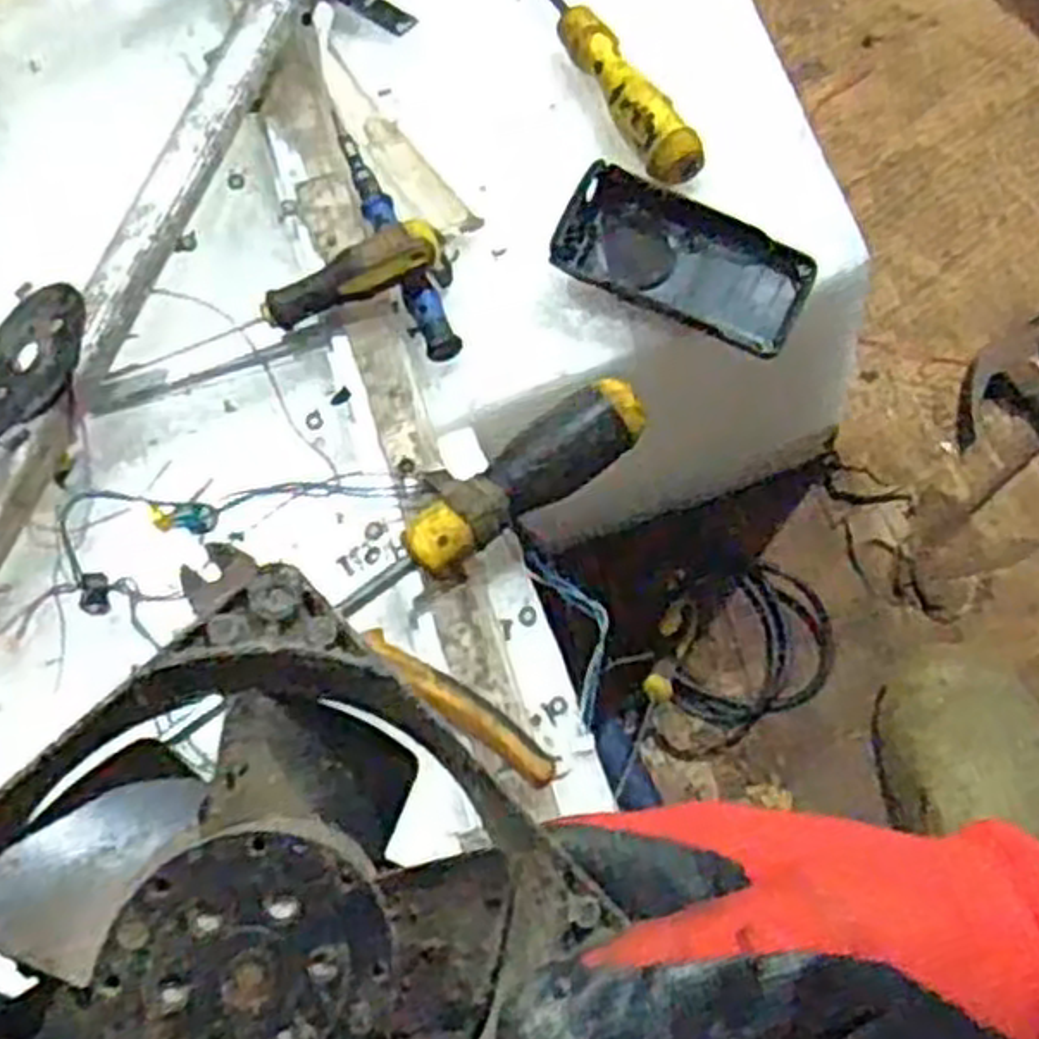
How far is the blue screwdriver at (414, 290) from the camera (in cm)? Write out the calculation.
Opposite edges: (344, 134), (446, 362)
Physical size parallel to the image plane ≈ 12.5 cm
Size in pixels = sqrt((446 - 344)^2 + (362 - 134)^2) = 250 px
Focal length ≈ 1130 px
Distance = focal length * physical size / size in pixels = 1130 * 12.5 / 250 = 56.5 cm
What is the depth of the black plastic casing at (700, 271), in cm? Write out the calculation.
Opposite edges: (563, 210), (800, 315)
Physical size parallel to the image plane ≈ 12.3 cm
Size in pixels = sqrt((800 - 563)^2 + (315 - 210)^2) = 259 px
Distance = focal length * physical size / size in pixels = 1130 * 12.3 / 259 = 53.7 cm
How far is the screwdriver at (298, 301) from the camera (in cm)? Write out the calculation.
Opposite edges: (139, 365), (450, 265)
Physical size parallel to the image plane ≈ 15.1 cm
Size in pixels = sqrt((450 - 139)^2 + (365 - 265)^2) = 327 px
Distance = focal length * physical size / size in pixels = 1130 * 15.1 / 327 = 52.2 cm
